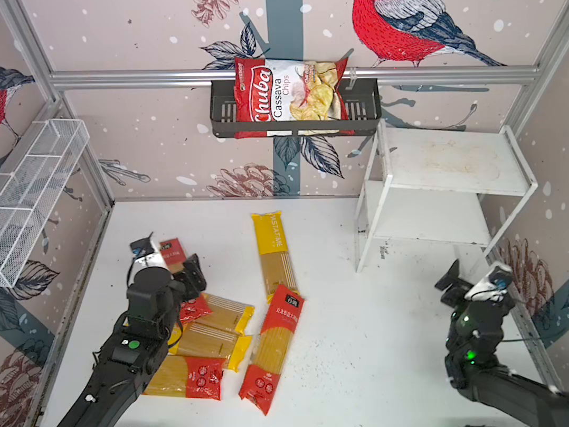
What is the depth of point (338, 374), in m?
0.878
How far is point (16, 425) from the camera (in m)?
0.837
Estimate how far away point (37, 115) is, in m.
0.924
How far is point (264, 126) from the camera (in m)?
0.904
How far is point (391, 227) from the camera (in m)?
0.941
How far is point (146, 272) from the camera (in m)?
0.612
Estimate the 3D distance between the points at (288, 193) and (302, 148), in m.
0.177
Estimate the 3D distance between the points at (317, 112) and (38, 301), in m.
0.810
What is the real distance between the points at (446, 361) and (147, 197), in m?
0.996
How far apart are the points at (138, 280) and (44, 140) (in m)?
0.522
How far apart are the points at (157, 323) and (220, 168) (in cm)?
69.4
